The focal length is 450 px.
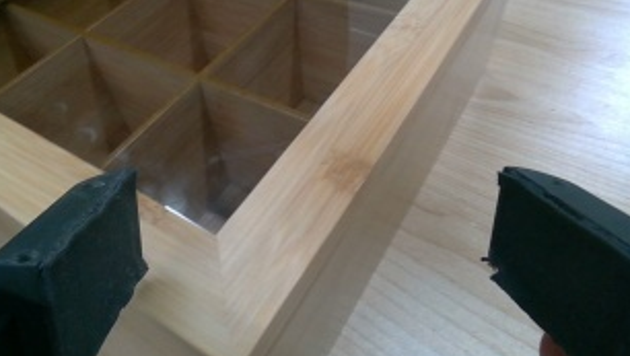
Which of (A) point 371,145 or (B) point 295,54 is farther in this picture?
(B) point 295,54

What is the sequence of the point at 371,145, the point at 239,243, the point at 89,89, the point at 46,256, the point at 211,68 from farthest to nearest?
the point at 89,89 > the point at 211,68 > the point at 371,145 > the point at 239,243 > the point at 46,256

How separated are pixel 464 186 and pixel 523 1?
0.173 meters

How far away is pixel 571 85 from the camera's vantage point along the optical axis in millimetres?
262

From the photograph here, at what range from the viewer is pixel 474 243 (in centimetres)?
20.3

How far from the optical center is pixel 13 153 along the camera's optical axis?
0.386ft

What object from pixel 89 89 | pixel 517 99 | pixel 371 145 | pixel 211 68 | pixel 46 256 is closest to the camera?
pixel 46 256

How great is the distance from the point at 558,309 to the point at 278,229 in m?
0.053

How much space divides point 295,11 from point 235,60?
0.047 m

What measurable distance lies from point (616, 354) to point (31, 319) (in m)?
0.083

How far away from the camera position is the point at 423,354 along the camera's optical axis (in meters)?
0.175

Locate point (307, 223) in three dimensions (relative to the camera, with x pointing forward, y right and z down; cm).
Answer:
(9.8, -0.2, 1.0)

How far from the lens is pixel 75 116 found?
195mm

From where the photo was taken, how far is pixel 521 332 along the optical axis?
7.06 inches

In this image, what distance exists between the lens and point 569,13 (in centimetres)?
30.6

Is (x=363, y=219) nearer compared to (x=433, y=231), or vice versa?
(x=363, y=219)

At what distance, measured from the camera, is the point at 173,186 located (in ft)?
0.574

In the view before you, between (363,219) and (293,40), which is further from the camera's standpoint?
(293,40)

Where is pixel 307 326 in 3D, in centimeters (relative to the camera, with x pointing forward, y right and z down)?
(12.0, -0.2, 3.9)

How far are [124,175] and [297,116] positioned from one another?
79 mm

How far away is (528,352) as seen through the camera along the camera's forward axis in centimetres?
17.5

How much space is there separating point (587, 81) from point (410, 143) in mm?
165

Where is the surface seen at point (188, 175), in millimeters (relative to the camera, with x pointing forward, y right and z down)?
(180, -52, -1)
